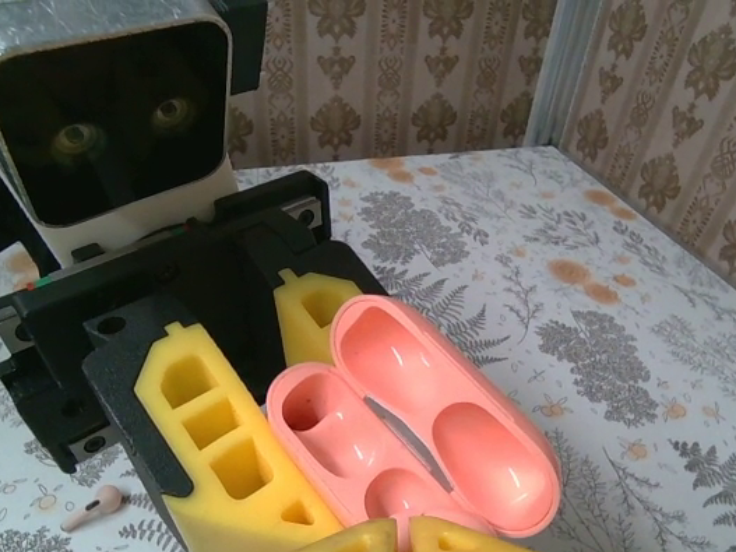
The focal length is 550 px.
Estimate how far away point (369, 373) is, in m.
0.12
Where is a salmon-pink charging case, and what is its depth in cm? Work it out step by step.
Location: (485, 475)
Edge pixels: (325, 364), (501, 534)
Size in the image = sqrt((501 - 325)^2 + (534 - 364)^2) = 245 px
True size: about 5.2 cm
Depth = focal length * true size / size in the image = 550 * 5.2 / 245 = 11.7 cm
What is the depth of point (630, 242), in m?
0.59
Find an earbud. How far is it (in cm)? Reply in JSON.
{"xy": [109, 496], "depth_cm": 30.8}
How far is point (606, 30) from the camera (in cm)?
70.1
